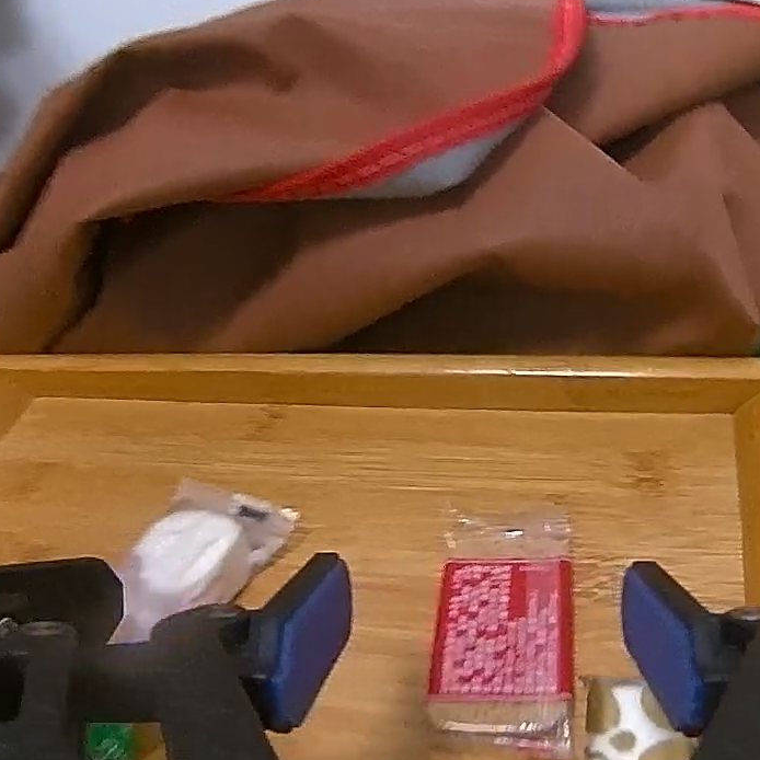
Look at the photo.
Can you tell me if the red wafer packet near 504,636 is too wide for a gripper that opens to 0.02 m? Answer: Yes
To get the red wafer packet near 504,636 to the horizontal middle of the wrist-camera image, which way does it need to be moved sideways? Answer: Left
